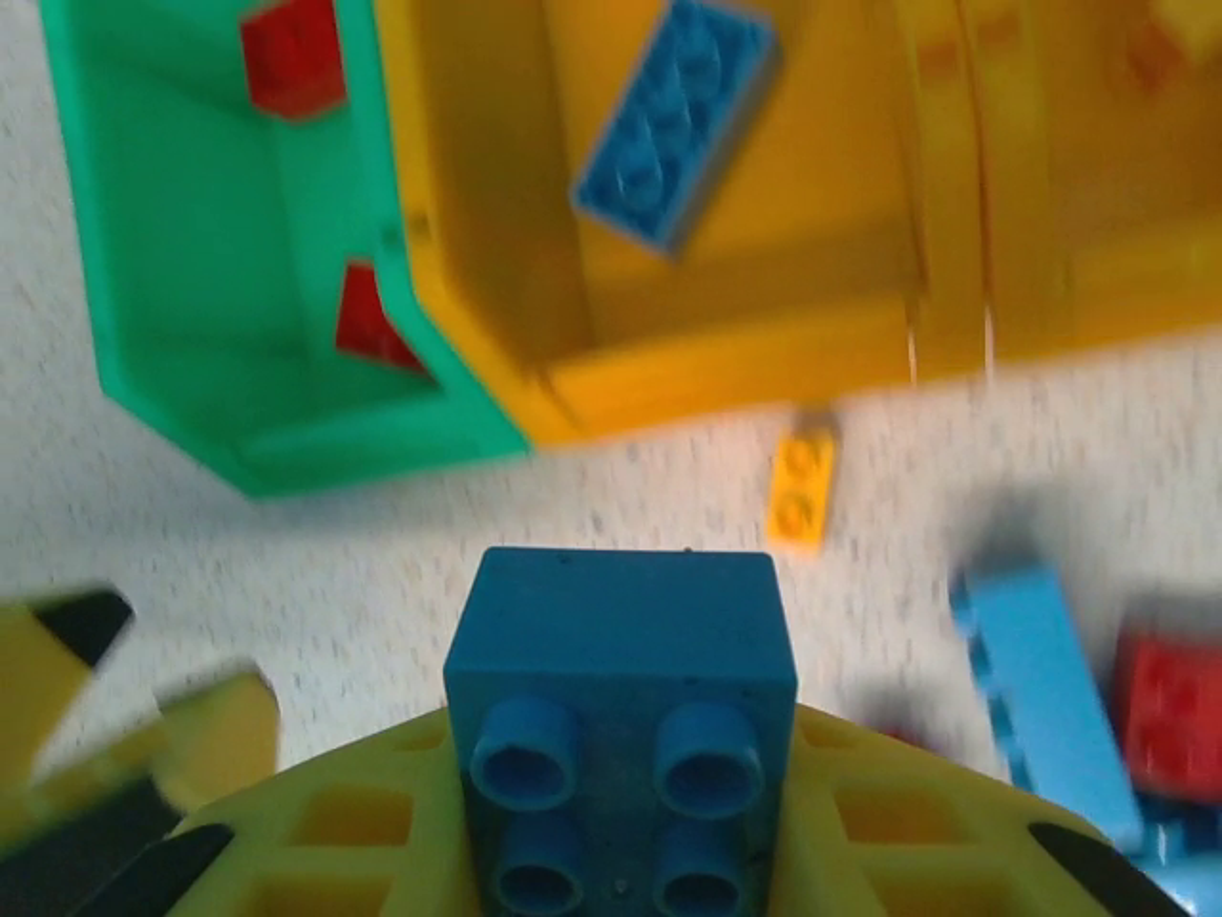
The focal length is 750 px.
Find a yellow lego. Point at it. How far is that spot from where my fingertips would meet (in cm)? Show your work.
Where the fingertips would meet: pixel (625, 744), depth ≈ 9.3 cm
Yellow lego: pixel (804, 472), depth ≈ 20.0 cm
Forward = object depth - fingertip depth = 20.0 - 9.3 = 10.7 cm
Right of the fingertips ≈ 5.0 cm
Down from the fingertips ≈ -3.3 cm
Distance = √(forward² + right² + down²) = √(10.7² + 5.0² + (-3.3)²) = 12.3 cm
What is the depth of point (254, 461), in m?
0.25
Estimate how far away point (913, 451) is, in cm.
20.8
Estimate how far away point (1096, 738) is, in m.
0.17
